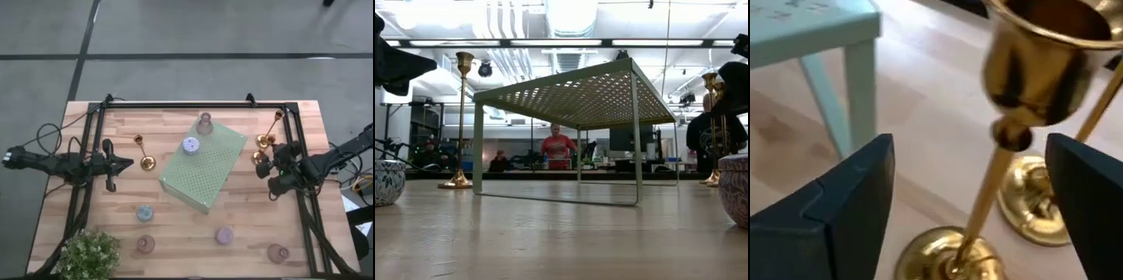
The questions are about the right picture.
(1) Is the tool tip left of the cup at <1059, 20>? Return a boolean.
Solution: True
